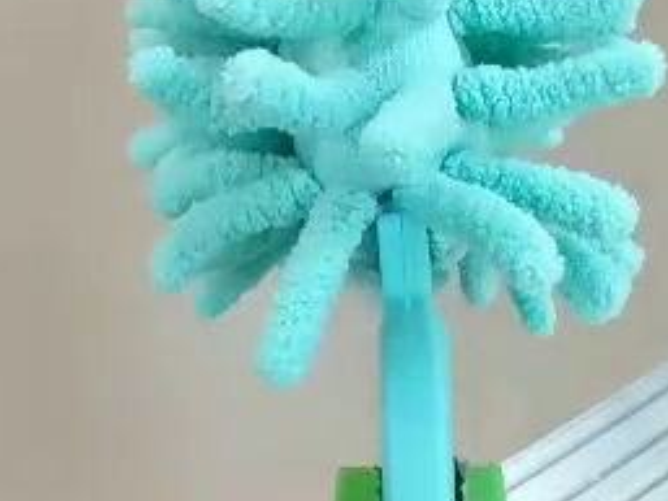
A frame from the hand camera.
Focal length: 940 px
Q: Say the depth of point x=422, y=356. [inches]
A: 5.1 inches
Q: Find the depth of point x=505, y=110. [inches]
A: 4.8 inches
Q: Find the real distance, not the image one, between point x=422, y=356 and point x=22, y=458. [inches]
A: 13.6 inches
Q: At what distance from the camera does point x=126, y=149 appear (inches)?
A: 18.7 inches
